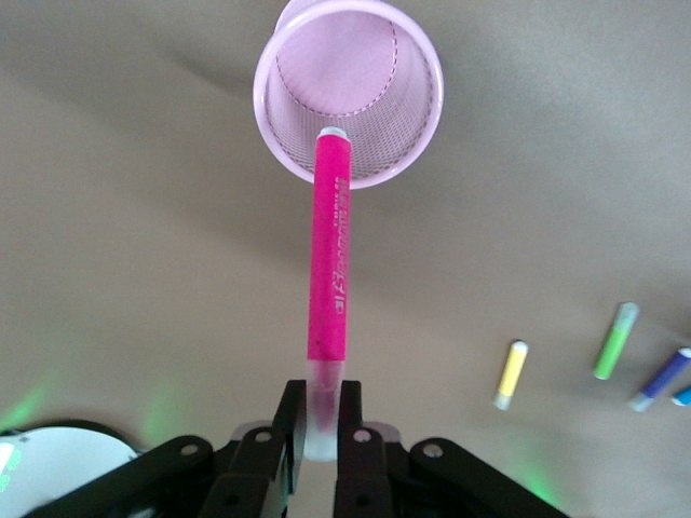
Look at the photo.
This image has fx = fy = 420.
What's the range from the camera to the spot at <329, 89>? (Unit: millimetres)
~281mm

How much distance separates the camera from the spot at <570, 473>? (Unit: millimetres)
~750mm

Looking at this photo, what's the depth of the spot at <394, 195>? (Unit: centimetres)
~34.5cm

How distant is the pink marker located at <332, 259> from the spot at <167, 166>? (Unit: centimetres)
~21.1cm

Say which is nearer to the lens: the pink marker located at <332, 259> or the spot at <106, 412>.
the pink marker located at <332, 259>

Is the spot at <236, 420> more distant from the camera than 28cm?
yes

